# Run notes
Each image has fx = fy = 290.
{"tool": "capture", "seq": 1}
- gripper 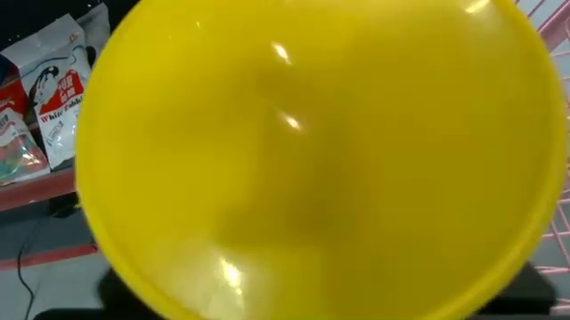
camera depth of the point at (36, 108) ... 0.47 m
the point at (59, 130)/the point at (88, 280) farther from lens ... the point at (88, 280)
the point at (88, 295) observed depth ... 0.97 m
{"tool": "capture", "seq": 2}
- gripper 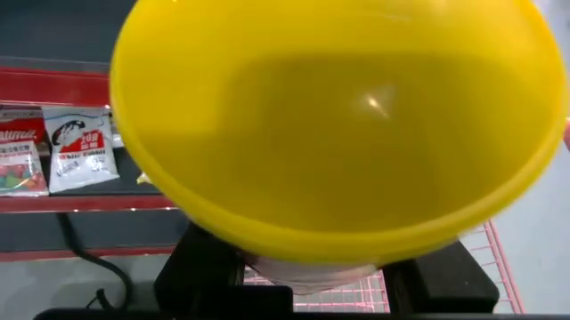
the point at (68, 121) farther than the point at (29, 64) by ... 0.36 m
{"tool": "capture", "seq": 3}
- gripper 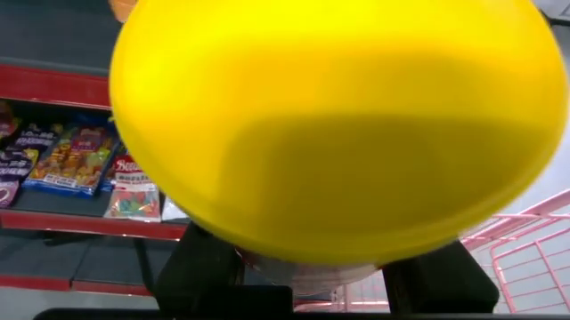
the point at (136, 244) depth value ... 1.02 m
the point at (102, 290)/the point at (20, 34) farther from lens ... the point at (102, 290)
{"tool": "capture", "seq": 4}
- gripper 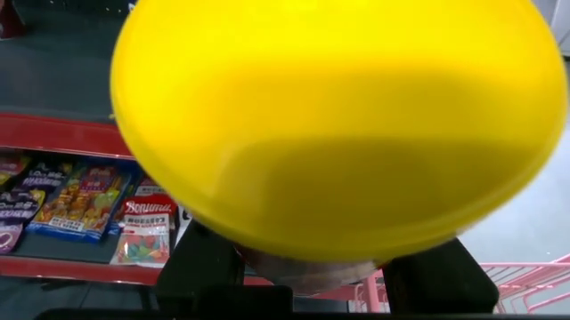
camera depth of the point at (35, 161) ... 0.78 m
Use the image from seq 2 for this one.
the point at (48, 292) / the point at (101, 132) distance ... 0.66 m
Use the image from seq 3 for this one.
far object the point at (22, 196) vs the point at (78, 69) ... the point at (22, 196)
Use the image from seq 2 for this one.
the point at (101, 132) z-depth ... 0.66 m
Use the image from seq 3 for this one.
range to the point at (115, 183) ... 0.70 m
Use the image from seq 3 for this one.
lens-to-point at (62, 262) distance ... 0.97 m
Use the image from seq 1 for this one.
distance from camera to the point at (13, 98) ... 0.49 m
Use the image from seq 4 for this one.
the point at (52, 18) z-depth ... 0.52 m
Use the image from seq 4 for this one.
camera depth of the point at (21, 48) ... 0.45 m
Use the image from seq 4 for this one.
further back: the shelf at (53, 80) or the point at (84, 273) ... the point at (84, 273)
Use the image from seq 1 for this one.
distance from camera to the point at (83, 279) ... 0.97 m
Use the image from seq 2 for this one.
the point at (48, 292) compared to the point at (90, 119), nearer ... the point at (90, 119)
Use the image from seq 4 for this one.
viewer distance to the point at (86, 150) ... 0.35 m
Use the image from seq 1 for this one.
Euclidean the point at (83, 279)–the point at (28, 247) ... 0.22 m
